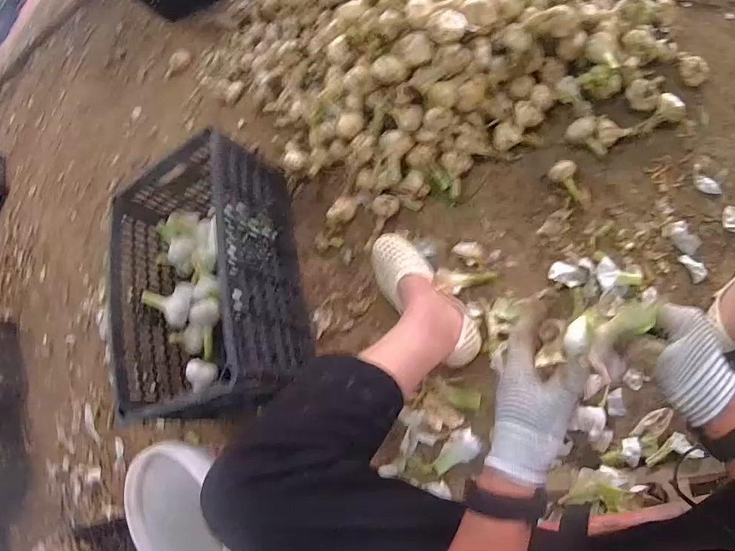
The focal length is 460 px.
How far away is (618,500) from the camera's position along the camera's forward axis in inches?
19.52

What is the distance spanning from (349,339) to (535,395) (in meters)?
0.464

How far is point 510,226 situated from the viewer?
27.95 inches

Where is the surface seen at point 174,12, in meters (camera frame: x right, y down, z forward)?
(-0.691, -0.893, 1.280)

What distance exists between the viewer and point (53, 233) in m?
1.333

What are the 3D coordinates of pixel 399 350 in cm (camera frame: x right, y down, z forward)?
(3.8, 9.1, 55.5)

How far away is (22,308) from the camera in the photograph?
1385 millimetres

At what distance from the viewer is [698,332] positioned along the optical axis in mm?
291

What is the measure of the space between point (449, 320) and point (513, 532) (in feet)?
1.130

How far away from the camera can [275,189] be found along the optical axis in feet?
2.828

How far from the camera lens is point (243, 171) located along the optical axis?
76.3 centimetres

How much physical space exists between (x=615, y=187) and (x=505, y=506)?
547 millimetres

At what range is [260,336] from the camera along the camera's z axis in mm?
660

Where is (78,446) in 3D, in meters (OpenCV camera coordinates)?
(-0.862, 0.468, 1.074)

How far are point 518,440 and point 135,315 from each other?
0.706 meters

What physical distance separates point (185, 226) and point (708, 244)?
948 mm

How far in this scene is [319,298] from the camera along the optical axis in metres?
0.807
